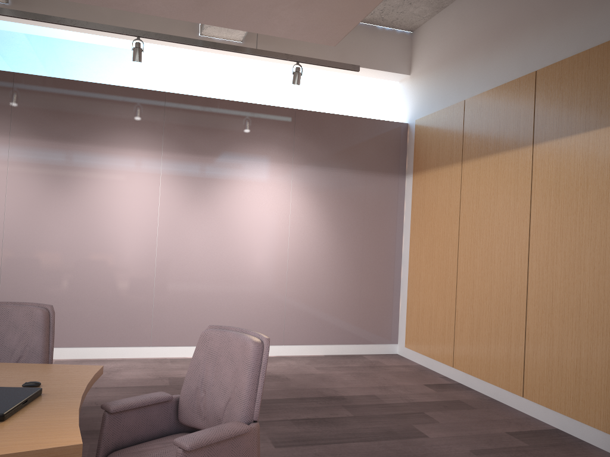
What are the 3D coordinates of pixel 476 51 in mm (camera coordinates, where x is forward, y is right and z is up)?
(5625, 1824, 1887)

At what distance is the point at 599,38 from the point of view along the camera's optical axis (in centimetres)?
409

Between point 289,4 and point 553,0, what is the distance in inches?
95.9

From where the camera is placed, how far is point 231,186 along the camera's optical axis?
627 cm

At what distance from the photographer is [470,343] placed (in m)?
5.41

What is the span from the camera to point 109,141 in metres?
5.87

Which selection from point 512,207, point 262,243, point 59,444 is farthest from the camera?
point 262,243

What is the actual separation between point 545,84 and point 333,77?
10.1 ft

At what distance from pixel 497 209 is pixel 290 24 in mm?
2633

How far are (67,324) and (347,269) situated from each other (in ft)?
10.8

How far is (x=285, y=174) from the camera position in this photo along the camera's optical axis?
6.47 meters

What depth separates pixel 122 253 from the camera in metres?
5.90

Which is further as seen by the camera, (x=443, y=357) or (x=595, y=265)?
(x=443, y=357)

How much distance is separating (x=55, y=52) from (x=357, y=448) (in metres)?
5.32

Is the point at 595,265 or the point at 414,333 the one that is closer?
the point at 595,265

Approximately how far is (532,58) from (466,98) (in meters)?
1.01

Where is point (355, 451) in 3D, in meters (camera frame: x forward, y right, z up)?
(3.57, 0.34, -1.51)

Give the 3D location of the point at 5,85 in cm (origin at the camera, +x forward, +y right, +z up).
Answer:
(556, -316, 151)

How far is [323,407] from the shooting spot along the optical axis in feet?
14.8

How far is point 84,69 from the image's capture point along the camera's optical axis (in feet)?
20.0

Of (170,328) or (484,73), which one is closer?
(484,73)

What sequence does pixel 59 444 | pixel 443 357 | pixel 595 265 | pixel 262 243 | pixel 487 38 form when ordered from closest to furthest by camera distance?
pixel 59 444 → pixel 595 265 → pixel 487 38 → pixel 443 357 → pixel 262 243

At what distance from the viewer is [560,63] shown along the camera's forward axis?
4.46 metres
